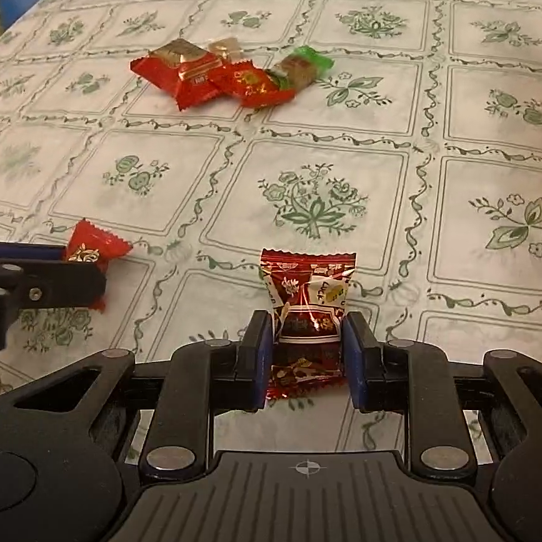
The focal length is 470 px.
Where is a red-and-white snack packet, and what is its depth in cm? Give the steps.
Position in the image: (306, 287)
Opposite edges: (301, 393), (308, 255)
Size in the image = √((308 − 301)² + (393 − 255)²) = 138 px
Actual size ≈ 4.6 cm
Depth = focal length × actual size / size in the image = 470 × 4.6 / 138 = 15.7 cm
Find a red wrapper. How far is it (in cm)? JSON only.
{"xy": [177, 67], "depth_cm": 26.6}
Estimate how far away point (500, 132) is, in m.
0.232
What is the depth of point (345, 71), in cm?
28.4
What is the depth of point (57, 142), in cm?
27.7
